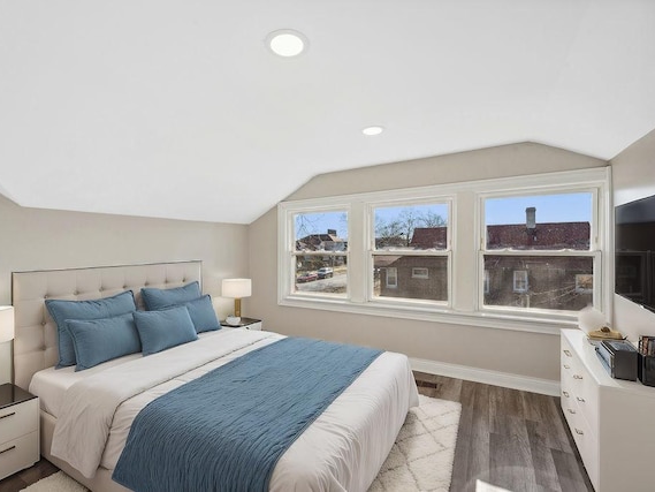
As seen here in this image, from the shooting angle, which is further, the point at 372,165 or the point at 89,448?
the point at 372,165

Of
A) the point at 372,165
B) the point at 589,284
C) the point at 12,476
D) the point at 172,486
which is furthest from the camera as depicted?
the point at 372,165

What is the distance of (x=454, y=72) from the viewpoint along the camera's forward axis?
1929 millimetres

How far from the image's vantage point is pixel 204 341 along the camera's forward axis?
297cm

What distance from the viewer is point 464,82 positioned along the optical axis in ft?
6.73

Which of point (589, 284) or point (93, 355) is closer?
point (93, 355)

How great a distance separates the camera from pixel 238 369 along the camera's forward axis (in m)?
2.36

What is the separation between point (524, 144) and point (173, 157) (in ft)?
10.4

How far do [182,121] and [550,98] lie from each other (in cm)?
244

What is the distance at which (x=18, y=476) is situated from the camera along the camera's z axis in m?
2.01

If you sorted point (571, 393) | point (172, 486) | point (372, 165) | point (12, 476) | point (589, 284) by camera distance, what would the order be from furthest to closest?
point (372, 165)
point (589, 284)
point (571, 393)
point (12, 476)
point (172, 486)

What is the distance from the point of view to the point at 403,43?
1654 mm

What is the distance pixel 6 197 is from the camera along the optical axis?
2.37 metres

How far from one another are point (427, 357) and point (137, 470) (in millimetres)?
2931

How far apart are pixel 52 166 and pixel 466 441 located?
11.5ft

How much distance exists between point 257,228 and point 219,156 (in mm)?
1895

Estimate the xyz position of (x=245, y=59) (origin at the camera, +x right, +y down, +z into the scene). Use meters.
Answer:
(-0.43, -0.98, 1.76)

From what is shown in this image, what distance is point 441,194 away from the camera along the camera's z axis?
3645 mm

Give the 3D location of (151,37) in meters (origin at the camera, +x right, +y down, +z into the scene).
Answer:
(-0.81, -0.95, 1.52)

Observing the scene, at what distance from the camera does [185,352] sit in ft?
8.81

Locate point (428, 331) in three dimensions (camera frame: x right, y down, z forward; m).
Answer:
(1.11, 0.93, 3.74)

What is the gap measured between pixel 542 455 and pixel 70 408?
3.04 meters

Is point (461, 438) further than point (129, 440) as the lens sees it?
Yes
